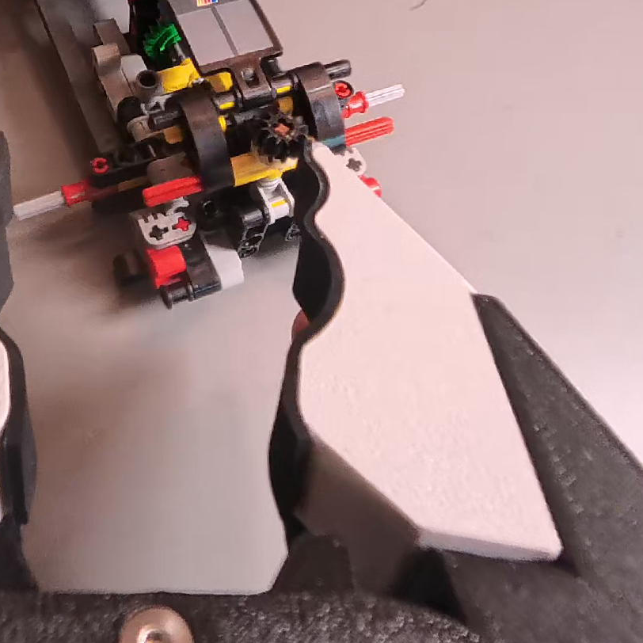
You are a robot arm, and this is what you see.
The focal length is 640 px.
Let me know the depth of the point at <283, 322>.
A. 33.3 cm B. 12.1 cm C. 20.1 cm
C. 20.1 cm
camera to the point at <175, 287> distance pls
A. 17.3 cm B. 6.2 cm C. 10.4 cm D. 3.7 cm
A. 17.3 cm
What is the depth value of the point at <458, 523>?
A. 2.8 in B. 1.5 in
A. 2.8 in
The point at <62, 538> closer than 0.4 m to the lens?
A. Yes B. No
A. Yes
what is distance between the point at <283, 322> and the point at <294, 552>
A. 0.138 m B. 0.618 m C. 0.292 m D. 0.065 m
A. 0.138 m
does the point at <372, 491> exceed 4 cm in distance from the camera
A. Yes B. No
A. Yes
